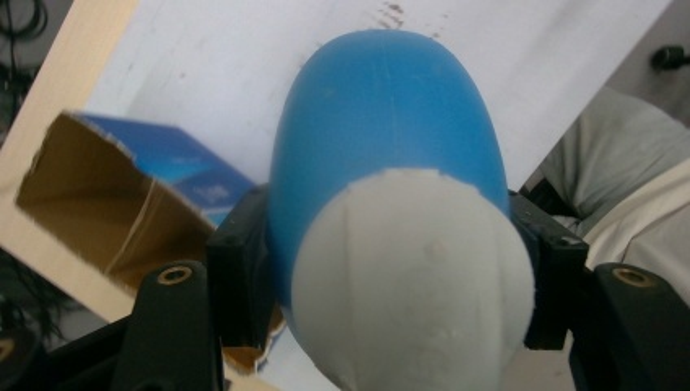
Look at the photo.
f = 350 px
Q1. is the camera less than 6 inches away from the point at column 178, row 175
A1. No.

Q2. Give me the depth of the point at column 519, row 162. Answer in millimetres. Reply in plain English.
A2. Seen from the camera, the point at column 519, row 162 lies at a depth of 411 millimetres.

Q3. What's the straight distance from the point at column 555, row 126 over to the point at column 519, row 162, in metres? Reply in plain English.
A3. Going straight from the point at column 555, row 126 to the point at column 519, row 162 covers 0.056 metres.

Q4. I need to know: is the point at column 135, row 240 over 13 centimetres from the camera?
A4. Yes.

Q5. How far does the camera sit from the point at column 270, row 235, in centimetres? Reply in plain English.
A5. The depth of the point at column 270, row 235 is 8.3 centimetres.

